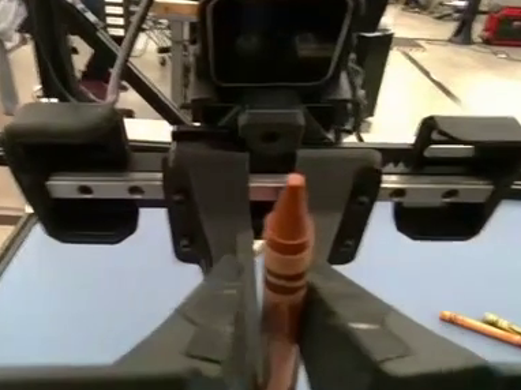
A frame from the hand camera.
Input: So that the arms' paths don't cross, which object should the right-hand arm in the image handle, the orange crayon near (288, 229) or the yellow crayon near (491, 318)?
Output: the yellow crayon
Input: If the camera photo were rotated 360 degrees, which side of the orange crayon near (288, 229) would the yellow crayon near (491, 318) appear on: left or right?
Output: right
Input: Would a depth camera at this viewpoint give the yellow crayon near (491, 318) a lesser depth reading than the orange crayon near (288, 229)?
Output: no
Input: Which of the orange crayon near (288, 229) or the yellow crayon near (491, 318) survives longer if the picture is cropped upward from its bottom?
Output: the orange crayon
